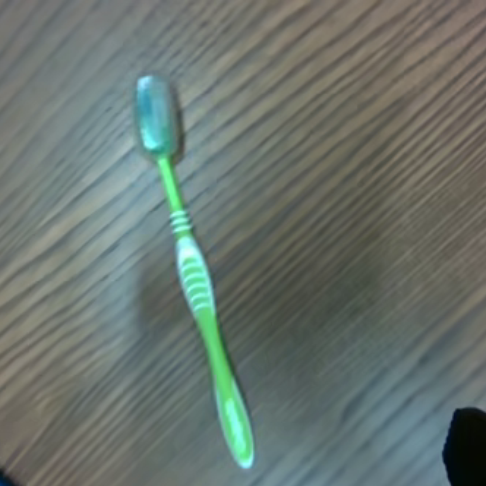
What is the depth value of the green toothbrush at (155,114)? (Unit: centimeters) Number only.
21.1
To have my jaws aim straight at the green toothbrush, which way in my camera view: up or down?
up
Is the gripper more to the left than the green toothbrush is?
No
